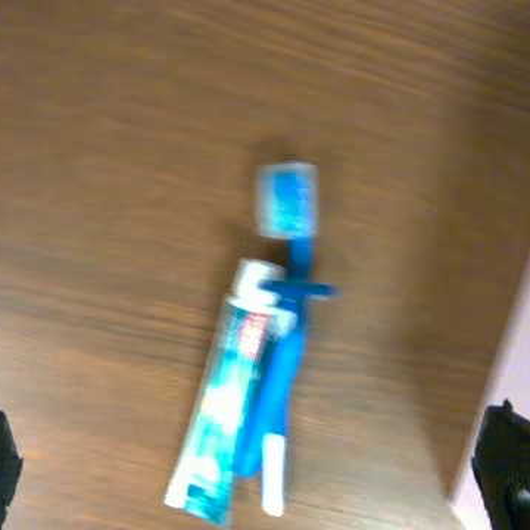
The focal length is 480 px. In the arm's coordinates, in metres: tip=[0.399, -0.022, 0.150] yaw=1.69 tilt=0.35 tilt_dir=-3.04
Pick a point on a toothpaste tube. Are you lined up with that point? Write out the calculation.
Toothpaste tube: pixel (200, 480)
Going straight down, the gripper lands at: (245, 304)
Error right in the image ≈ -0.024 m
Error up in the image ≈ -0.099 m
Image right, in the arm's axes = (cos(yaw), sin(yaw)) = (cos(1.69), sin(1.69)) = (-0.119, 0.993)
Image up, in the arm's axes = (-sin(yaw), cos(yaw)) = (-0.993, -0.119)
Move = error right · image right + error up · image up = -0.024 · (-0.119, 0.993) + (-0.099) · (-0.993, -0.119) = (0.101, -0.012) m
New position = tip + move = (0.399, -0.022) + (0.101, -0.012) = (0.500, -0.034) m
Length of the move = √(0.101² + (-0.012)²) = 0.102 m
Lined up (within 0.02 m)? 0.102 ≥ 0.02, so no
